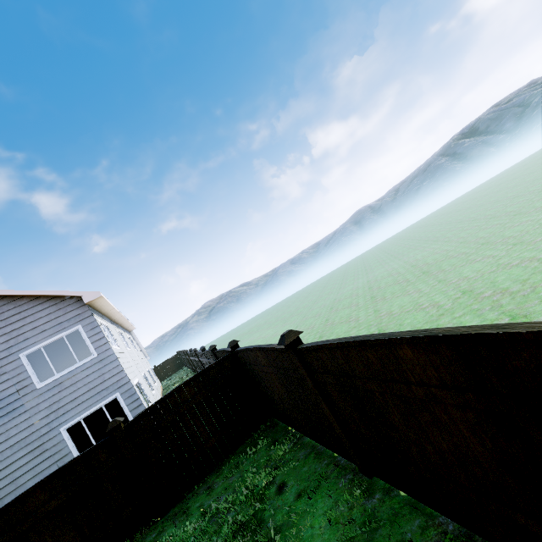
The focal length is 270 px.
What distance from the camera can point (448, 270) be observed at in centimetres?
1074

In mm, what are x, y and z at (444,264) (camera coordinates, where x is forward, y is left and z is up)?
(11930, -7624, 280)

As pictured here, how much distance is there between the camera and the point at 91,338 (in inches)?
415

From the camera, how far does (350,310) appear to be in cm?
1323

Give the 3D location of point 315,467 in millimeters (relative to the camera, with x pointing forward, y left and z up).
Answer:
(4496, -738, -3253)

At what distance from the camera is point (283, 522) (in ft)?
12.6

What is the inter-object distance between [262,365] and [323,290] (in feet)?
80.1

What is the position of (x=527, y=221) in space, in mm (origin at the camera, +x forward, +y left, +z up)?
(11094, -10487, 2028)

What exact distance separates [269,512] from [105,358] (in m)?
9.04

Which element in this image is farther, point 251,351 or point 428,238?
point 428,238

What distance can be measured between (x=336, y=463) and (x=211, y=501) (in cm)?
247

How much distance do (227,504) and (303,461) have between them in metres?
1.61

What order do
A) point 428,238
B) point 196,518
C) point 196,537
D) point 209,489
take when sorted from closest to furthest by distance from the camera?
point 196,537
point 196,518
point 209,489
point 428,238

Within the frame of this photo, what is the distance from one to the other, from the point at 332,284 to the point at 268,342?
47.3ft

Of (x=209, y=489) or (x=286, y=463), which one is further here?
(x=209, y=489)

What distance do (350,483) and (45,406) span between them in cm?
1082

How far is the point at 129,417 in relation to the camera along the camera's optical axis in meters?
10.3

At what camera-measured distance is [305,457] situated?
4812 mm

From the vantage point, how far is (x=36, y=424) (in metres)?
9.30

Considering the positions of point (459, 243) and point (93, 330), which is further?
point (459, 243)

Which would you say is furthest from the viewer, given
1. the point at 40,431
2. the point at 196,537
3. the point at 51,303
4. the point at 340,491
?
the point at 51,303

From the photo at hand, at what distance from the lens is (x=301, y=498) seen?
4055 mm

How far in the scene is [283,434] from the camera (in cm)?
604
